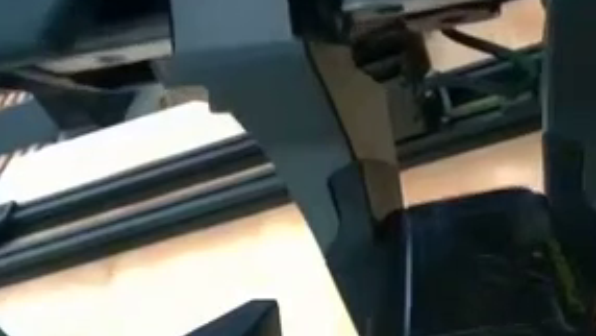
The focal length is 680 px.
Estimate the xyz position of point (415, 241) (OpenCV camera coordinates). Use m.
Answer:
(0.020, 0.012, 0.112)

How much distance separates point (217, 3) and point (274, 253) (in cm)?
33.0

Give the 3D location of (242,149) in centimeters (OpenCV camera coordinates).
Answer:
(-3.8, -1.3, 50.9)

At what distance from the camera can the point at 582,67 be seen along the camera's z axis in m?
0.103

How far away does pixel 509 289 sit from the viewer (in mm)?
90

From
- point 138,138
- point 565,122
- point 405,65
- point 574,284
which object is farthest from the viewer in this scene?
point 138,138

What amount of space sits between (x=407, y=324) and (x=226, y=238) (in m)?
0.387

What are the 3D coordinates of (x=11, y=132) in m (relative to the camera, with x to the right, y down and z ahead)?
(-1.097, -0.129, 2.874)

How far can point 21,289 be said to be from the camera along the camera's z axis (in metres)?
0.520

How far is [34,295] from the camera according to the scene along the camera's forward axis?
507 mm

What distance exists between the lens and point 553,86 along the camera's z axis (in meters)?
0.106

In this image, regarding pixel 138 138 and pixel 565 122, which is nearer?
pixel 565 122

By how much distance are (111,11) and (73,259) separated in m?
0.405

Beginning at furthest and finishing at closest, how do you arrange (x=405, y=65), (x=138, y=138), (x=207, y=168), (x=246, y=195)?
(x=138, y=138) > (x=207, y=168) > (x=246, y=195) > (x=405, y=65)

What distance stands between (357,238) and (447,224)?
0.057ft

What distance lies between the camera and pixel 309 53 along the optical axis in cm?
11.3

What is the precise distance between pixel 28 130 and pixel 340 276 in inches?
114.18

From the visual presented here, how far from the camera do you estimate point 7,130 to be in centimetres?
290.9

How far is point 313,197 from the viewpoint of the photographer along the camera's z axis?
0.124m

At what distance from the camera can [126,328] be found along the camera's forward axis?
0.441m

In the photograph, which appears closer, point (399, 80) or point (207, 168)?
point (399, 80)

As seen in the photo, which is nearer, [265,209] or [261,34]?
[261,34]

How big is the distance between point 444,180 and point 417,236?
0.324 metres
